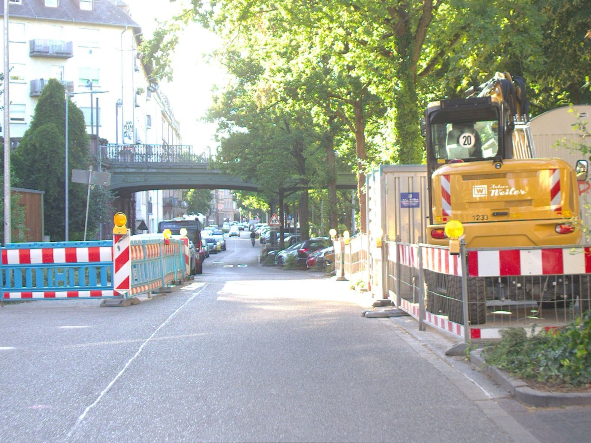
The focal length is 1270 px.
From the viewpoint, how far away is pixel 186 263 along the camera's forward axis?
30.1 m

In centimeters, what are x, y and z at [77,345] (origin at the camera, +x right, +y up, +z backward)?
(-242, -137, -1398)

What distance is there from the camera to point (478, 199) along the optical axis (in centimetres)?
1559

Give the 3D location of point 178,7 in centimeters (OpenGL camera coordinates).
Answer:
(-233, 425, -2526)

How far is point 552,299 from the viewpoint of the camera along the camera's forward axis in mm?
15428

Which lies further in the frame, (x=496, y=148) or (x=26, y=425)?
(x=496, y=148)

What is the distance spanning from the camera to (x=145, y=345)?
1374cm

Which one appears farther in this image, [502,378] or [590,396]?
[502,378]

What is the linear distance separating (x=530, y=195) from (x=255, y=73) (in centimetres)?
3576

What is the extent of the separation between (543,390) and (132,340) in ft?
20.3

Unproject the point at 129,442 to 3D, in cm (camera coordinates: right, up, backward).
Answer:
(-106, -141, -809)

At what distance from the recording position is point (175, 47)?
83.0 ft

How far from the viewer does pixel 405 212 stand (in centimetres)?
2087

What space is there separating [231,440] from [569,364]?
2.83 meters

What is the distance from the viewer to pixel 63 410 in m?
9.42

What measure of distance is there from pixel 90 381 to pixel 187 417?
83.6 inches

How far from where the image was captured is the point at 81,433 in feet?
27.4

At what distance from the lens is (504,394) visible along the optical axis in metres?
9.64

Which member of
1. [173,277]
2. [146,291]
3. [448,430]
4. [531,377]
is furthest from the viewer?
[173,277]

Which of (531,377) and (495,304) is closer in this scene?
(531,377)

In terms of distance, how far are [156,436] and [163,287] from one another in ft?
52.1

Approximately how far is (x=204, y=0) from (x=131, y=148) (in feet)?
182

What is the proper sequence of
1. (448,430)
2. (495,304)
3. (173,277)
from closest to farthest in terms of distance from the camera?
(448,430) → (495,304) → (173,277)
